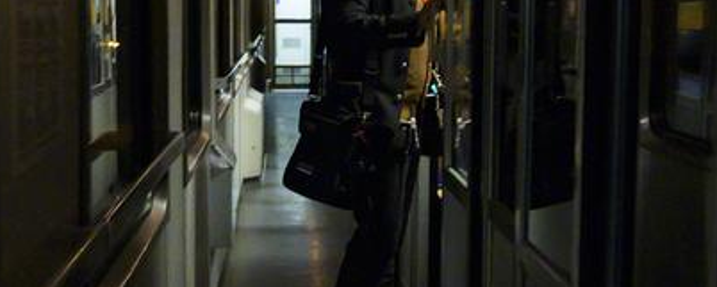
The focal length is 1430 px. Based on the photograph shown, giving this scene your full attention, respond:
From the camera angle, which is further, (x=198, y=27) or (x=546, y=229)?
(x=198, y=27)

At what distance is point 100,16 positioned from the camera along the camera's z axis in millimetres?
2585

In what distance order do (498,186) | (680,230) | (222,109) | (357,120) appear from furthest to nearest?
(222,109)
(357,120)
(498,186)
(680,230)

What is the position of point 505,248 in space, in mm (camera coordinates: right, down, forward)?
(327, 234, 3186)

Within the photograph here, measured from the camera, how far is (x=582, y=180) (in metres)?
2.31

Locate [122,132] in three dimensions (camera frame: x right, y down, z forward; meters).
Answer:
(-0.50, -0.02, 3.05)

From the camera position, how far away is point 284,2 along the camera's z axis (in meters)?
23.7

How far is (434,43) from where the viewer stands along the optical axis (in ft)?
14.9

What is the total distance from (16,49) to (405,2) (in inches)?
113

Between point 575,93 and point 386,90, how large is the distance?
2108 millimetres

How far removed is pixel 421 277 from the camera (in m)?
5.22

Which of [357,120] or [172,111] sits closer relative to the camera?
[172,111]

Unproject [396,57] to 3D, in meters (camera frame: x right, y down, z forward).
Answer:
(0.12, -0.27, 4.58)

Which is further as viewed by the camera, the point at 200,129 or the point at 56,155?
the point at 200,129

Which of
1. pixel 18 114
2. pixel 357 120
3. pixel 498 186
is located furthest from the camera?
pixel 357 120

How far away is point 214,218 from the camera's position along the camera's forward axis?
566 centimetres

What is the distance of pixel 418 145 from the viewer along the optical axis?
452 cm

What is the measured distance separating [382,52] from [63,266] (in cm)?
269

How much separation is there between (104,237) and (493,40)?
4.12 feet

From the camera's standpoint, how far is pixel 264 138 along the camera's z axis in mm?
12856

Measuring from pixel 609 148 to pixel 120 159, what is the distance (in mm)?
1148

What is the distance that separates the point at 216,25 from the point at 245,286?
1.26 m

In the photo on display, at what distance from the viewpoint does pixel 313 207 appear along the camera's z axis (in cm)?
939
